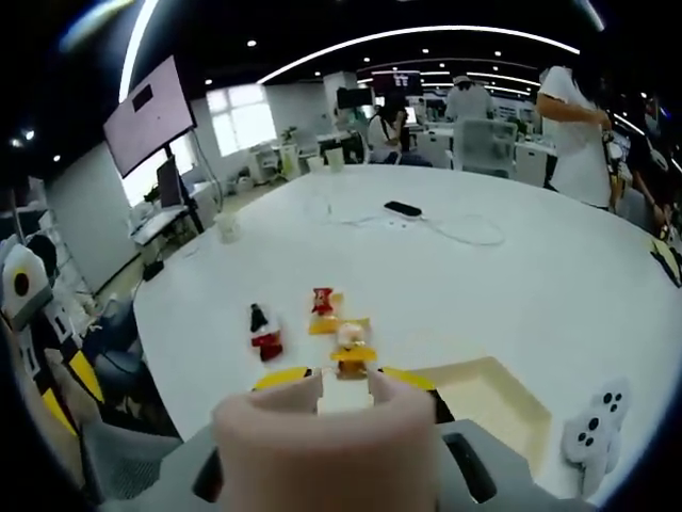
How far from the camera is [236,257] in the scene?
0.545m

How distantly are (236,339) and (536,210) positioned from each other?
0.841 m

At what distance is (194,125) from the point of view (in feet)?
1.842

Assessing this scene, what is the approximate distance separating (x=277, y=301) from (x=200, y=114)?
16.986 feet

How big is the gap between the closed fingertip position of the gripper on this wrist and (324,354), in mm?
175

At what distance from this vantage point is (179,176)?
28.81 inches

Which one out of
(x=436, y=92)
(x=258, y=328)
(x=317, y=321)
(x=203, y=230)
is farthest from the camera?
(x=436, y=92)

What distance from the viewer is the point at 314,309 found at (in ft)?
1.048

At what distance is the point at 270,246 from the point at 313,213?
0.617 ft

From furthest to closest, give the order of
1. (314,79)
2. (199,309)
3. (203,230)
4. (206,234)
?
(314,79), (203,230), (206,234), (199,309)

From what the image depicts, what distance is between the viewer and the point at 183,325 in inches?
14.27

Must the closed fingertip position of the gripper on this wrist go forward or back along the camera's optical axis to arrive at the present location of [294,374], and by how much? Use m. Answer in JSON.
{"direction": "back", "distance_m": 0.028}

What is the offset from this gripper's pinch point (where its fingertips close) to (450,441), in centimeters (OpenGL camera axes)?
(2.1, 0.2, 8.0)

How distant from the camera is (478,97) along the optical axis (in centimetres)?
135.4

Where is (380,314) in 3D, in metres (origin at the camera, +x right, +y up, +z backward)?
(0.052, -0.073, -0.326)

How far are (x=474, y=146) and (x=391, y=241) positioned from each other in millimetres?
1337

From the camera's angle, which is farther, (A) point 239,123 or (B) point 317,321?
(A) point 239,123

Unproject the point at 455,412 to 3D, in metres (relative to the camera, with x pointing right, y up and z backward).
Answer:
(0.119, -0.160, -0.185)

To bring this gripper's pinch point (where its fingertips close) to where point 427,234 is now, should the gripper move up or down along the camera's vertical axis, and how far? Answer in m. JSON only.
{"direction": "up", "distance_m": 0.123}

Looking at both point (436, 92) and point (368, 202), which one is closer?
point (368, 202)

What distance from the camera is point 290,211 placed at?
726mm

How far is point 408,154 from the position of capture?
198.7 centimetres

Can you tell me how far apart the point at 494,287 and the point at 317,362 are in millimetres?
304

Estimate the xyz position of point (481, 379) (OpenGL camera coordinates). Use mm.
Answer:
(156, -132, -201)

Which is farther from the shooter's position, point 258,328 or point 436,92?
point 436,92

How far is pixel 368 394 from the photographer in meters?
0.230

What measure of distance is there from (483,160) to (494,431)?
1.672 meters
